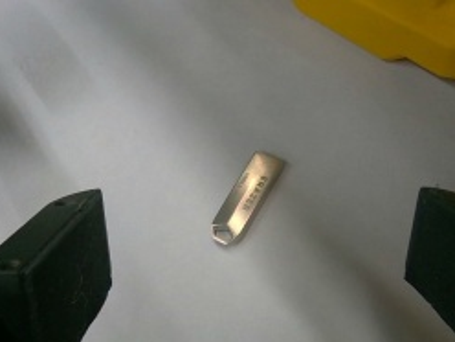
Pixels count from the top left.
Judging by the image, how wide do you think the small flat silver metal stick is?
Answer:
About 12 millimetres across.
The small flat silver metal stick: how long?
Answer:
Around 40 millimetres long.
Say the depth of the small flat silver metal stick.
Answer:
Looks like 151 millimetres.
